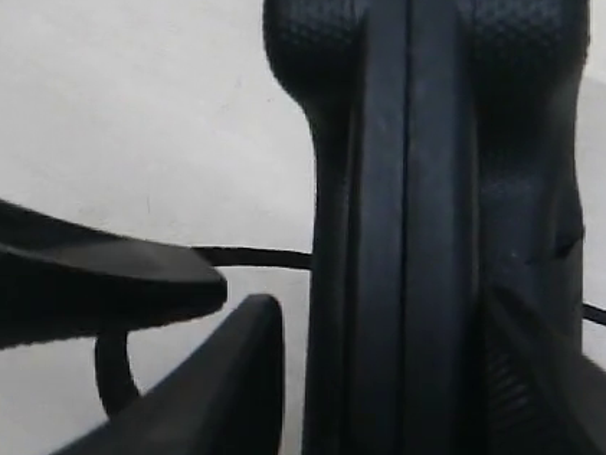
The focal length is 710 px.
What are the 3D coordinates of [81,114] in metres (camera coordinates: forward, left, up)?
(0.402, 0.123, 0.063)

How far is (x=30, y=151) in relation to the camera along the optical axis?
0.408 meters

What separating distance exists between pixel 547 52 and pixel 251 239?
0.265 metres

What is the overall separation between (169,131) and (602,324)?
237 millimetres

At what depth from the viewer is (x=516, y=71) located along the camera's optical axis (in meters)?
0.108

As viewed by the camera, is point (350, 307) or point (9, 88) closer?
point (350, 307)

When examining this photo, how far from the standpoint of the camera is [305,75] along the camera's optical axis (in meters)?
0.112

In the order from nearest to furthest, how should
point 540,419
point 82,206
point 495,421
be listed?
point 540,419 < point 495,421 < point 82,206

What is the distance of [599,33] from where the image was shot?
328 millimetres

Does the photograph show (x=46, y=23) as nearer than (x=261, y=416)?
No

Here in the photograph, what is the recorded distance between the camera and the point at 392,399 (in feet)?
0.340

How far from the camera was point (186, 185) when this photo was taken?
0.376 meters

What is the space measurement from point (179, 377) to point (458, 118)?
5.4cm

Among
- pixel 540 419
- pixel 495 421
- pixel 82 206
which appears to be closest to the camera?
pixel 540 419

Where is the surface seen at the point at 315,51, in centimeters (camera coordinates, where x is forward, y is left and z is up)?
(10.9, -0.2, 2.8)

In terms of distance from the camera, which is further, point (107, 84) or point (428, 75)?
point (107, 84)

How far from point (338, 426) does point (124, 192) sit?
0.301 meters

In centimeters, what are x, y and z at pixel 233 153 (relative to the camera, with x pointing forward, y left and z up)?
(37.2, 3.6, 3.9)

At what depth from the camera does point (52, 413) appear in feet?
1.239

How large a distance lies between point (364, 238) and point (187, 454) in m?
0.044

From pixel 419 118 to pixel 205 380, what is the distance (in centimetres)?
4.8

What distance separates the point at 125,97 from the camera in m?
0.396

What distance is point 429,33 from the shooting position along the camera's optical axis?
105 millimetres
